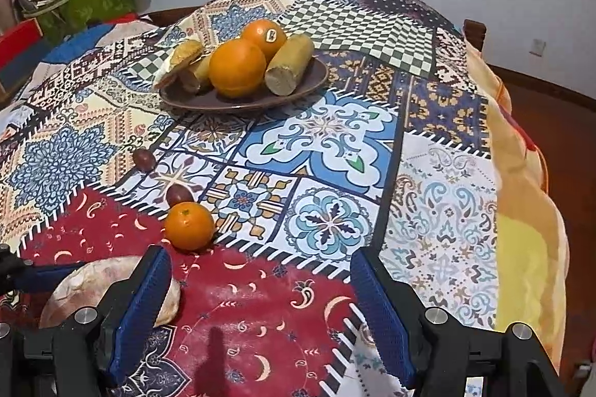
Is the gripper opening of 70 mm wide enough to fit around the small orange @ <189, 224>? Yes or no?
yes
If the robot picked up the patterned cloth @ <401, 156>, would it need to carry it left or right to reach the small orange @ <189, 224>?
left
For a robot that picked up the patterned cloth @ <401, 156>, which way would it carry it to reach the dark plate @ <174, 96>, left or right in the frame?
left
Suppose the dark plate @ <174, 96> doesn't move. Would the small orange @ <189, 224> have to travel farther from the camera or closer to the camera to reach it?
farther
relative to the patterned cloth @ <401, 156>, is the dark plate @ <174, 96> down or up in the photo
up
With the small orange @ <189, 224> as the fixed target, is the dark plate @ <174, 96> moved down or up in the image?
down
